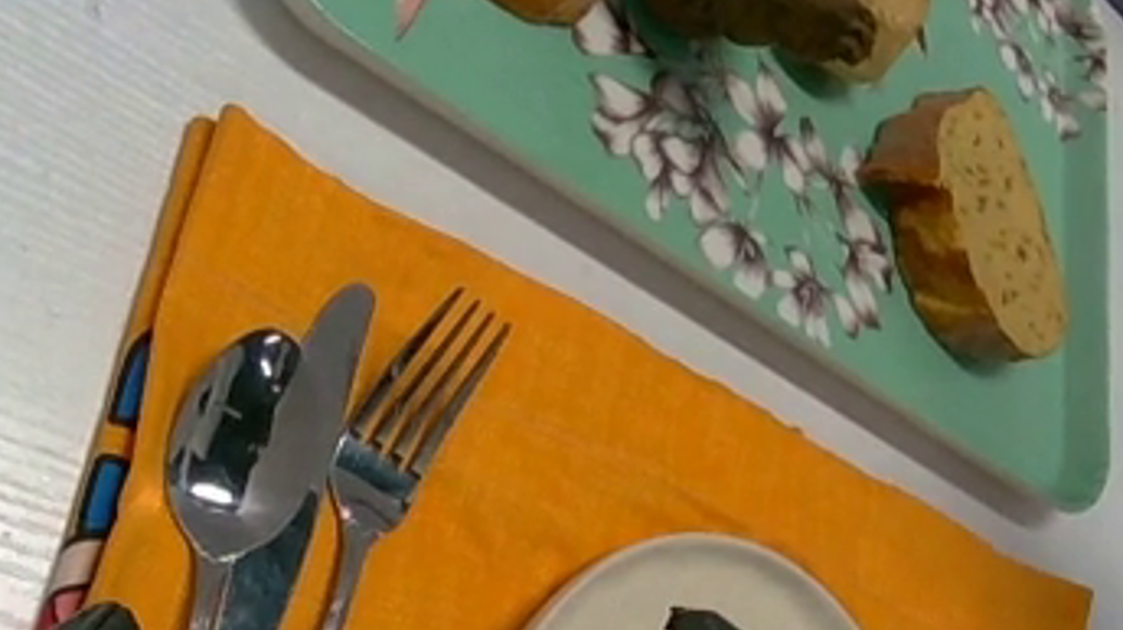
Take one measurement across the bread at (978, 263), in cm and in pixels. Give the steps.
Physical size ~ 11.1 cm
Edge pixels: (919, 100), (1014, 361)
Size in pixels = sqrt((1014 - 919)**2 + (361 - 100)**2) = 278 px
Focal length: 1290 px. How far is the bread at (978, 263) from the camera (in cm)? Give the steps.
Distance = focal length * physical size / size in pixels = 1290 * 11.1 / 278 = 51.5 cm
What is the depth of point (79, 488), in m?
0.287
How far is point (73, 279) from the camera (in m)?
0.295
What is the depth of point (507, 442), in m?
0.361
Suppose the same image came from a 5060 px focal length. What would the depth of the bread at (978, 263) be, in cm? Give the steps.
Distance = focal length * physical size / size in pixels = 5060 * 11.1 / 278 = 202.0 cm
